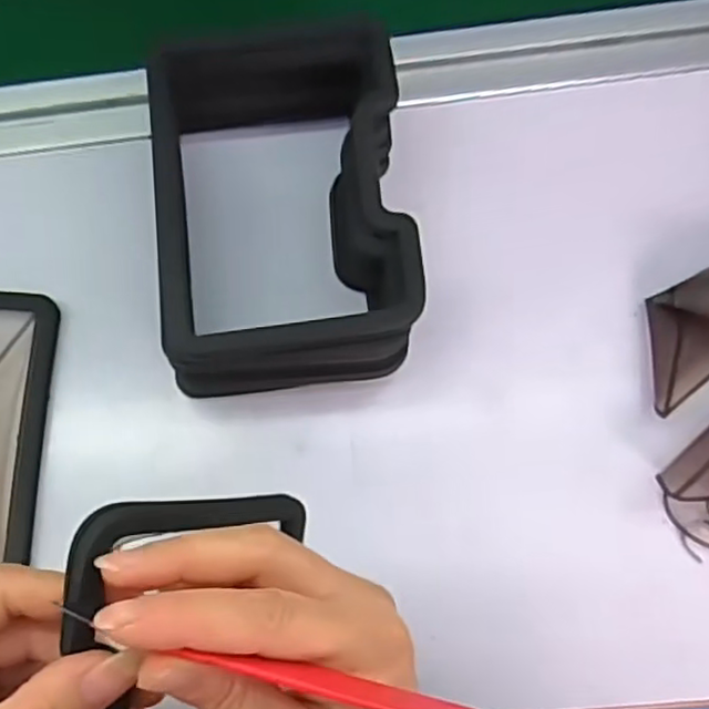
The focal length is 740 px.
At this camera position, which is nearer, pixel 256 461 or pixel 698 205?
pixel 256 461

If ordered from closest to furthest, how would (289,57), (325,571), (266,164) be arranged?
(325,571) < (289,57) < (266,164)

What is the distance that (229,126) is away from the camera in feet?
1.296

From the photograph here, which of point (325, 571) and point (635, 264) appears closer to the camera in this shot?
point (325, 571)

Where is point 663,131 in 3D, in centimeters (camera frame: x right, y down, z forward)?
(14.9, -10.6, 42.4)

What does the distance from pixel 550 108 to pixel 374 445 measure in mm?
202

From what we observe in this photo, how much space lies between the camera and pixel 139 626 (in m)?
0.171

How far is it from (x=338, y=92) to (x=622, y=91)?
0.153 meters

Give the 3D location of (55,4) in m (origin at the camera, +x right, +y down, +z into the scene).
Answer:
(-0.169, -0.191, 0.423)

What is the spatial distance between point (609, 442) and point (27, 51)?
0.368 meters

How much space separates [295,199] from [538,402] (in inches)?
6.12

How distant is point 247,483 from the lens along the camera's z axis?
347mm

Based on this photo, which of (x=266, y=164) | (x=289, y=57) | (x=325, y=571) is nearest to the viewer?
(x=325, y=571)

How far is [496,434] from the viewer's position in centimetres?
36.5

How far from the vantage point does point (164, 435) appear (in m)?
0.342

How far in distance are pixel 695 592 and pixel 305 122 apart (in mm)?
291

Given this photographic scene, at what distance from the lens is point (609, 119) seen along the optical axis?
42.7 cm

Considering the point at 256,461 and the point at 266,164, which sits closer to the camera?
the point at 256,461

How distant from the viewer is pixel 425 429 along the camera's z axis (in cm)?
36.3

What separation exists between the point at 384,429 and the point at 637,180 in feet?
0.589

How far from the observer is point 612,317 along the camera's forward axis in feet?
1.263

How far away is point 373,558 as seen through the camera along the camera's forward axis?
13.66 inches

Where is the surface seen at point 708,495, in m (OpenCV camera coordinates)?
(0.150, 0.064, 0.343)
